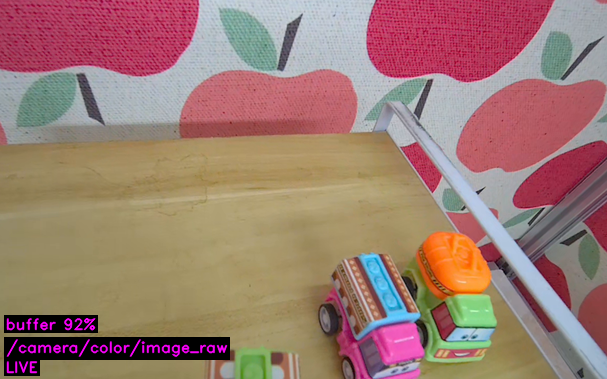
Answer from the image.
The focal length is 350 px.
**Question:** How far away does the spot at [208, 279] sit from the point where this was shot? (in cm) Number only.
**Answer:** 17

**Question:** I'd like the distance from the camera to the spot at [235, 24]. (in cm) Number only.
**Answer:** 30

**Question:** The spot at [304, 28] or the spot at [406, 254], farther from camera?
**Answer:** spot at [304, 28]

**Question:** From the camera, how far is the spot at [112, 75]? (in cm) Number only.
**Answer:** 28

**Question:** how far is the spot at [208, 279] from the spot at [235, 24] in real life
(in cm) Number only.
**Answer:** 21

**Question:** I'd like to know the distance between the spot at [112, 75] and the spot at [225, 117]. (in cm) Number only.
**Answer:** 11

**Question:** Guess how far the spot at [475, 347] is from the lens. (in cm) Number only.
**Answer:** 16

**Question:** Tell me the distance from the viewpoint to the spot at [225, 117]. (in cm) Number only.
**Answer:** 35

